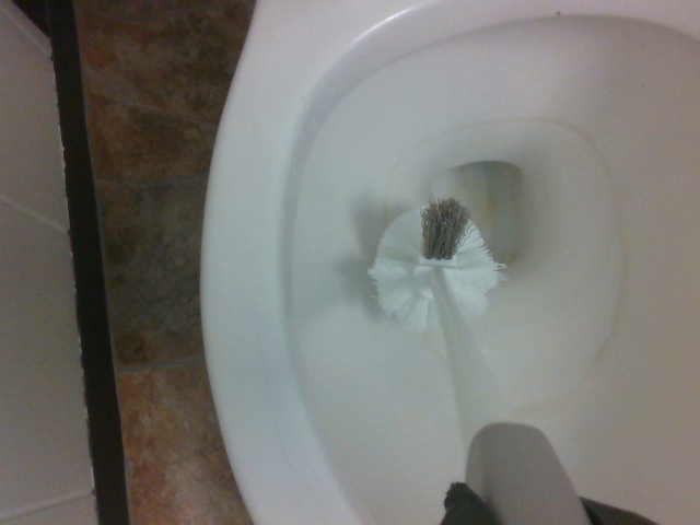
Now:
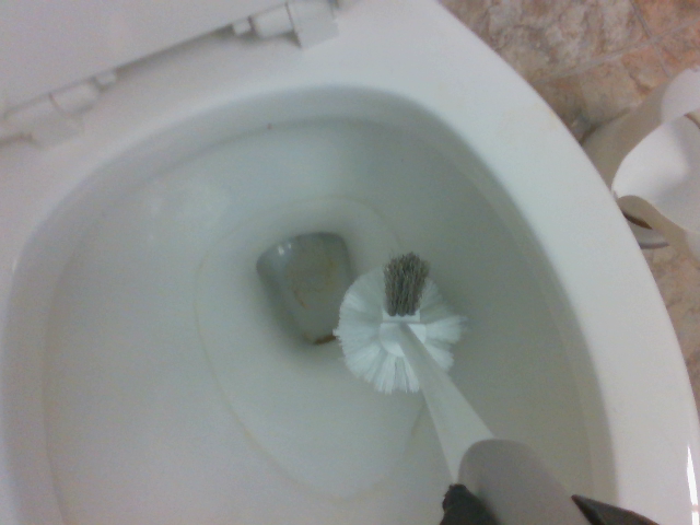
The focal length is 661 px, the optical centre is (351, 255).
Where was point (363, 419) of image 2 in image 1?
[538, 347]
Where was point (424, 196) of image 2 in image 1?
[675, 118]
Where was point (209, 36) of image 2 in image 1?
out of view
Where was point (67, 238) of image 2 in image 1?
[344, 82]
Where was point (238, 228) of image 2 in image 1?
[439, 136]
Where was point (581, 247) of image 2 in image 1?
out of view
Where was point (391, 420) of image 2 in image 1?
[571, 351]
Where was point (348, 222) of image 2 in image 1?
[542, 153]
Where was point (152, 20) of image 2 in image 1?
out of view
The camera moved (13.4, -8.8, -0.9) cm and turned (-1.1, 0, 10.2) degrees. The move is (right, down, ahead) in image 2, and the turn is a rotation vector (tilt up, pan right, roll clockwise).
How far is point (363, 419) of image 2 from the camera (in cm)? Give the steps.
Match in image 1: (538, 347)
Lens distortion: small
With the camera's turn undone = (538, 347) rotated by (1.1, 0, -10.2) degrees = (550, 300)
Disparity in x = 550 - 363 = 187 px
Pixels from centre = 550 - 351 = 199 px
Depth = (focal length · move right - pixels from centre · move ahead) / disparity = (661 · 13.4 - 199 · (-0.9)) / 187 = (8857.4 - (-179.1)) / 187 = 9036.5 / 187 = 48.3 cm
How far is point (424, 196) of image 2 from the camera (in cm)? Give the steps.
Match in image 1: (675, 118)
Lens distortion: small
With the camera's turn undone = (675, 118) rotated by (1.1, 0, -10.2) degrees = (646, 49)
Disparity in x = 646 - 424 = 222 px
Pixels from centre = 646 - 351 = 295 px
Depth = (focal length · move right - pixels from centre · move ahead) / disparity = (661 · 13.4 - 295 · (-0.9)) / 222 = (8857.4 - (-265.5)) / 222 = 9122.9 / 222 = 41.1 cm
